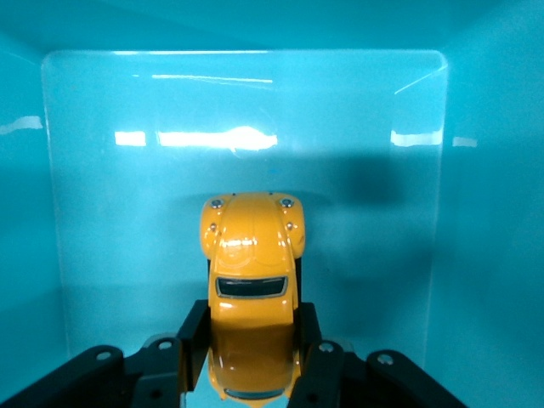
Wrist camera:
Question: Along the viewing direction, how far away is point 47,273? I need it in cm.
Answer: approximately 18.1 cm

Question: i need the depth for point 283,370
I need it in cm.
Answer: approximately 14.2 cm

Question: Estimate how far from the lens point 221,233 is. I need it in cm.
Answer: approximately 14.3 cm

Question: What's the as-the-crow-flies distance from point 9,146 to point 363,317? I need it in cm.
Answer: approximately 20.8 cm

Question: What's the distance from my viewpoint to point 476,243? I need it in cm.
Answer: approximately 16.0 cm

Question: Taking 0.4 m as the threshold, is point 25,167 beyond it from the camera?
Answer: no

